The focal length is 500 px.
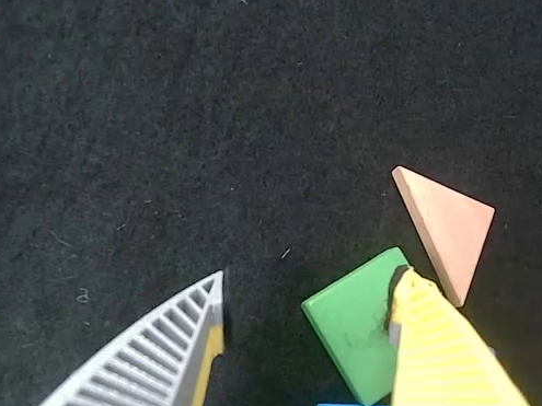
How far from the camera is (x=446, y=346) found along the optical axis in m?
0.11

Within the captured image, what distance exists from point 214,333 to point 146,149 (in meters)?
0.07

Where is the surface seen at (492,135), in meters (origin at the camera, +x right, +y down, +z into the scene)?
(0.077, -0.024, 0.178)

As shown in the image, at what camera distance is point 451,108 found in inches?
7.01

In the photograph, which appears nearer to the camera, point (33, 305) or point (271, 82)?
point (33, 305)

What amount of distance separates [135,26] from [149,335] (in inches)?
4.50

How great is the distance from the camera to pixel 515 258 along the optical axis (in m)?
0.17

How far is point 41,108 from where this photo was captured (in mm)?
162

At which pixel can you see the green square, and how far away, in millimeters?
(348,332), 150 millimeters

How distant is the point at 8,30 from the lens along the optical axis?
16.6 centimetres

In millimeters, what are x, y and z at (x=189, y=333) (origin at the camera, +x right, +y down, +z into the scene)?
(-18, 28, 107)

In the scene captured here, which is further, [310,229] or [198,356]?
[310,229]

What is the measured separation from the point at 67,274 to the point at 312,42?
0.11 meters

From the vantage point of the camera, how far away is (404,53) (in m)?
0.18

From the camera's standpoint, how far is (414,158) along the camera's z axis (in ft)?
0.57

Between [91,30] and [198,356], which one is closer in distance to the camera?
[198,356]

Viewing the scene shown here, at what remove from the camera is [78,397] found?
0.08 m

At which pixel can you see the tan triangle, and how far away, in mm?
(447, 228), 166 mm

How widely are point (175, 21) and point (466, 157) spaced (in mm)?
111
